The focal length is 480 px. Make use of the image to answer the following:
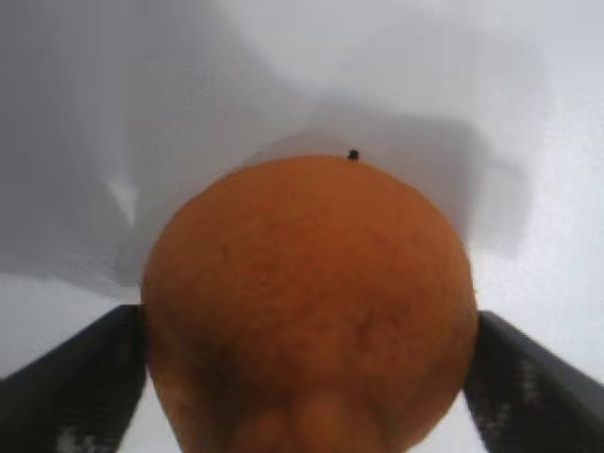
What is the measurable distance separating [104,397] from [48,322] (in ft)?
0.23

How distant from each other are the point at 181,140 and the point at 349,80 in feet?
0.16

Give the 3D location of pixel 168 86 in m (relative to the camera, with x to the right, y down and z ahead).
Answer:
(-0.036, -0.034, 0.127)

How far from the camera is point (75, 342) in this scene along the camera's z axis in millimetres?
96

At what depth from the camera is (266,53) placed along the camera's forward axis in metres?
0.12

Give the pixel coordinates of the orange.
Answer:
(307,274)

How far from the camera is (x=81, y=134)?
0.13 metres

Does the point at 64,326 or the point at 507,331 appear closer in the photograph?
the point at 507,331

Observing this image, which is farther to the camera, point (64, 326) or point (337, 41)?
point (64, 326)

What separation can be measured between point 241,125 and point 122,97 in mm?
32

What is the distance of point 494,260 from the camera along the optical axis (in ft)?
0.45

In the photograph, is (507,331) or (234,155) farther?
(234,155)

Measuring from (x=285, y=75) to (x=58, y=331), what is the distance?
0.354 ft

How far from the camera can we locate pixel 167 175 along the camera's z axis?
5.30 inches

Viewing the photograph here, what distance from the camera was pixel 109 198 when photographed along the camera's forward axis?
0.458 feet

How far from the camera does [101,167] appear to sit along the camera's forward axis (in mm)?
137

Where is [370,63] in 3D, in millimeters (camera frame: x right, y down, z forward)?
(16, -38, 121)

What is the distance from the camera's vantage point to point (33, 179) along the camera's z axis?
14.0 cm
